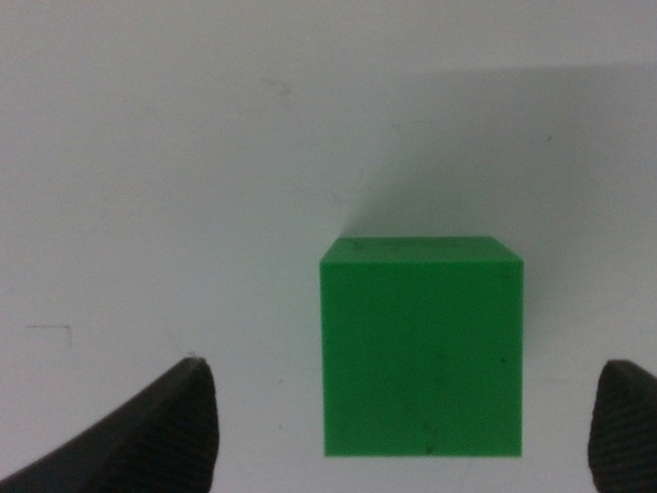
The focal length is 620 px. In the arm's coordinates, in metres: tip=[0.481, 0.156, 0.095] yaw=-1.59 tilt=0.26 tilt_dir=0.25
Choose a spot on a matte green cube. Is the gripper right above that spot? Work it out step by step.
Matte green cube: at (420, 293)
Spot straight below the gripper: (405, 360)
Gap right in the picture ≈ 0.003 m
Gap up in the picture ≈ 0.016 m
Picture right, in the arm's axes = (cos(yaw), sin(yaw)) = (cos(-1.59), sin(-1.59)) = (-0.019, -1.000)
Picture up, in the arm's axes = (-sin(yaw), cos(yaw)) = (1.000, -0.019)
Move = gap right · picture right + gap up · picture up = 0.003 · (-0.019, -1.000) + 0.016 · (1.000, -0.019) = (0.016, -0.003) m
New position = tip + move = (0.481, 0.156) + (0.016, -0.003) = (0.497, 0.153) m
Distance to move = √(0.016² + (-0.003)²) = 0.016 m
Lined up (within 0.02 m)? 0.016 < 0.02, so yes
